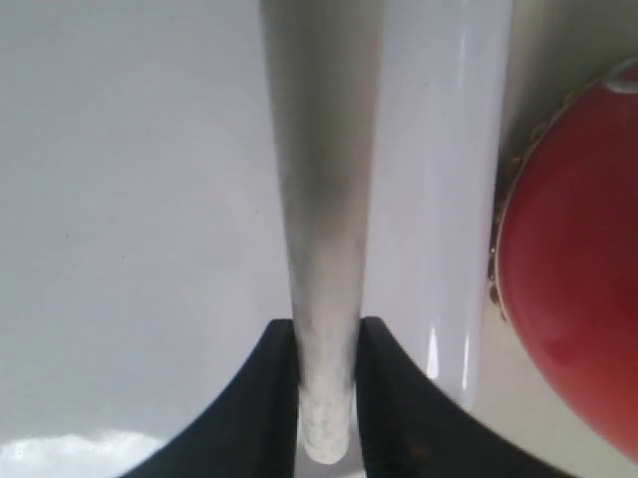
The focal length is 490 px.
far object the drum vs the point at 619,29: the point at 619,29
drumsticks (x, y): 325,200
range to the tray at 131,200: 13.0 centimetres
